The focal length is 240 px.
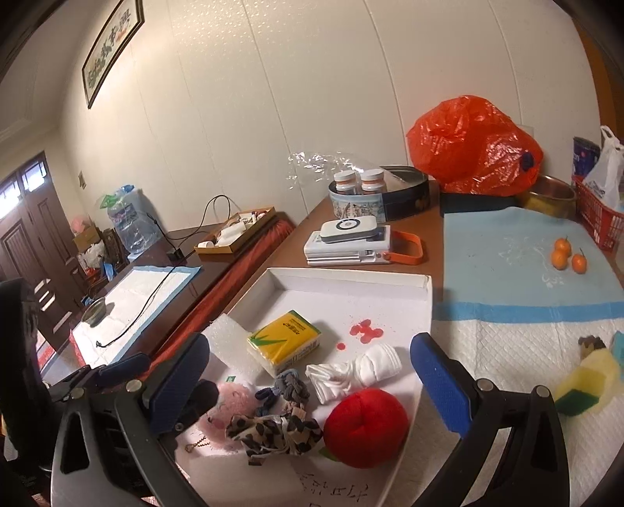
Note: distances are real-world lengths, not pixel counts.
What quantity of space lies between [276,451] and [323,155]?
26.84 inches

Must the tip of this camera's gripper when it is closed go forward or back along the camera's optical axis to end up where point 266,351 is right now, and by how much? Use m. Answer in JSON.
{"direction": "forward", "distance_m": 0.105}

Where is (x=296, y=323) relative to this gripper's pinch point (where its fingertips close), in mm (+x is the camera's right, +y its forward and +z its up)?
(-17, 144, -32)

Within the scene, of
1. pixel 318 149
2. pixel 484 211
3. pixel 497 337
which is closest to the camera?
pixel 497 337

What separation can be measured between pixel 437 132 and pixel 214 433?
0.582 m

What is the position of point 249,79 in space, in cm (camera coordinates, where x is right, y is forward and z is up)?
(-21.3, 64.0, 64.6)

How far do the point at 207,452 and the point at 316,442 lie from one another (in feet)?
0.432

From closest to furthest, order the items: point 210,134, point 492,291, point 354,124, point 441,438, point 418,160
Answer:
point 441,438
point 492,291
point 418,160
point 354,124
point 210,134

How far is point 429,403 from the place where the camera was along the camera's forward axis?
0.181 metres

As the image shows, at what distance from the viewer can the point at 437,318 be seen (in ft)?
0.857

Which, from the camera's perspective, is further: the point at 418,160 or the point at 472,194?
the point at 418,160

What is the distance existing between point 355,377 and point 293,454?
0.093m

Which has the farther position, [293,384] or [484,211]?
[484,211]

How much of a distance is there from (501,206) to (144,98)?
5.062 ft

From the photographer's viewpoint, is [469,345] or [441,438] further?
[469,345]

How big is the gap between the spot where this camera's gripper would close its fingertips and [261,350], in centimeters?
13.0

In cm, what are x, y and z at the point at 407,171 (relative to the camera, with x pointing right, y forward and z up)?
(26.2, 57.7, 24.8)

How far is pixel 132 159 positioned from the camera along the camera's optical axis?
112.4cm

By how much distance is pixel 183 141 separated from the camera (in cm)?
90.5

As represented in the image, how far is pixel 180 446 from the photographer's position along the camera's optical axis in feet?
0.610

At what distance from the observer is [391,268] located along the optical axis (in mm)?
366

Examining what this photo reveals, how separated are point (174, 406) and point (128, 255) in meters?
1.753

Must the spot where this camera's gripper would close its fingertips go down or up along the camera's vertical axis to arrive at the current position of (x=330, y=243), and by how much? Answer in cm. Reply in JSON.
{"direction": "up", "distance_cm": 7.1}

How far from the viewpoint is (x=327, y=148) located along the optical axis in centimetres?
71.6

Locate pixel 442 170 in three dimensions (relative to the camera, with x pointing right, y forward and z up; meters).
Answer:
(0.276, 0.421, 0.196)

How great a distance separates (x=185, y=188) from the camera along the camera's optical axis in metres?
1.079

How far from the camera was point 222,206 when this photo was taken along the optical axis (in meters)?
1.053
